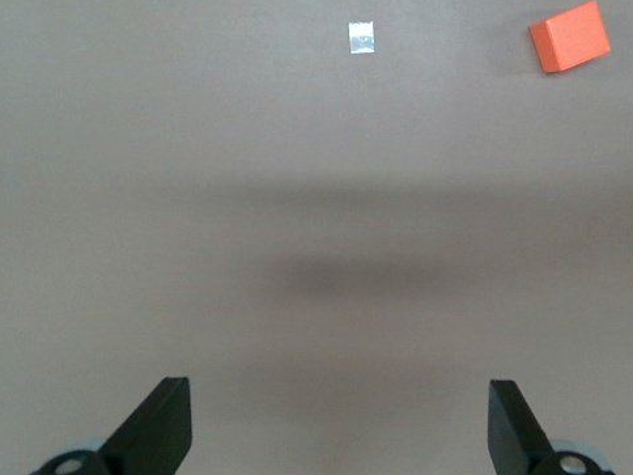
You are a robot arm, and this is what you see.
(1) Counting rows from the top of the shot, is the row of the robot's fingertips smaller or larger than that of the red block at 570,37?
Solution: larger
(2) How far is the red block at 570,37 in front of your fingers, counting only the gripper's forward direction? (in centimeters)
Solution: ~31.6 centimeters
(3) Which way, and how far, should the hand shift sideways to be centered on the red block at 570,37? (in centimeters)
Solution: right by 19.1 centimeters
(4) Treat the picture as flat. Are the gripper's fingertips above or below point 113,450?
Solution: above
